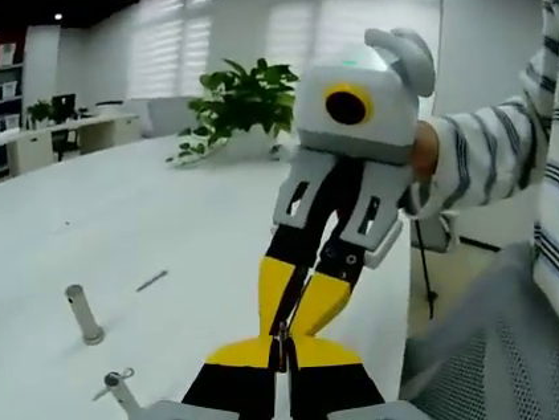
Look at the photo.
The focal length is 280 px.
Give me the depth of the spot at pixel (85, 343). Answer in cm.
21.4 centimetres
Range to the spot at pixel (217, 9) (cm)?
252.9 centimetres
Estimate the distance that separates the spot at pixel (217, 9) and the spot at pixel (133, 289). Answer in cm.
328.3 centimetres
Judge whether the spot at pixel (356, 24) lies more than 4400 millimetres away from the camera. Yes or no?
No
